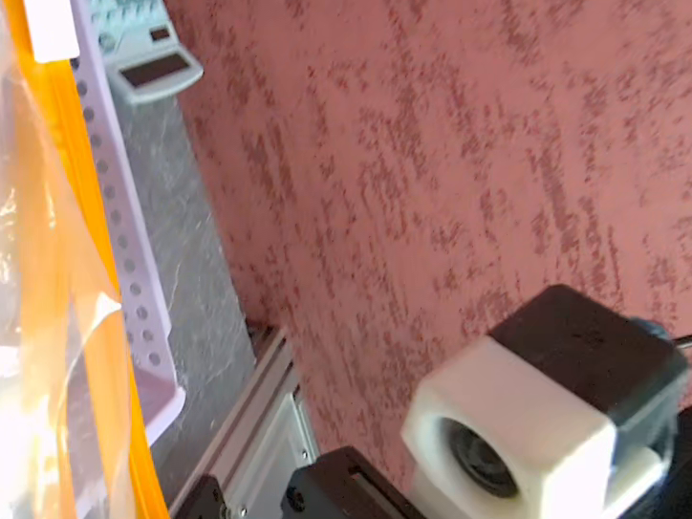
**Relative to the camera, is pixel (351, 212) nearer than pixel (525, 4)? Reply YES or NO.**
NO

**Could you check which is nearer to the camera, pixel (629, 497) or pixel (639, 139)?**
pixel (629, 497)

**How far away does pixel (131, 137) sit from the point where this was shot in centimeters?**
50.7 cm

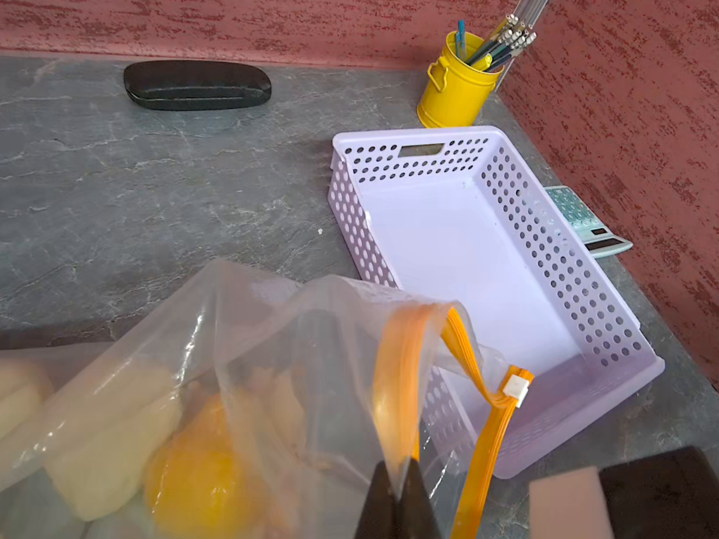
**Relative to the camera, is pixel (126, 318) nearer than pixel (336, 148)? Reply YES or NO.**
YES

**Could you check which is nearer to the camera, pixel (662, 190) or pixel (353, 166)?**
pixel (353, 166)

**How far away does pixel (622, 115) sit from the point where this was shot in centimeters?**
59.7 cm

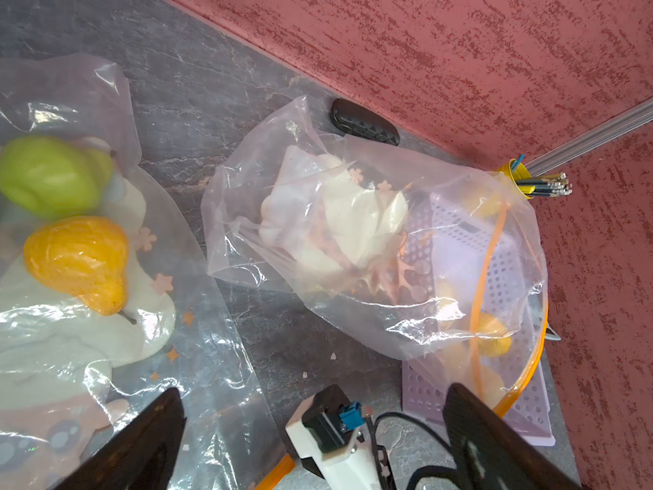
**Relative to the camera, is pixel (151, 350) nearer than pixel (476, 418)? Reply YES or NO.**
NO

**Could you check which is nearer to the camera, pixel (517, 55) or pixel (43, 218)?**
pixel (43, 218)

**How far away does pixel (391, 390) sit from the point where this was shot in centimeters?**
41.3 cm

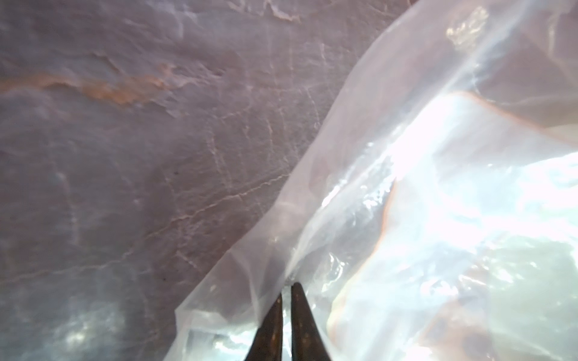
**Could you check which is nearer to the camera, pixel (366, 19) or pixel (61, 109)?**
pixel (61, 109)

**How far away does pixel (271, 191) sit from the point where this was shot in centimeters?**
9.2 cm

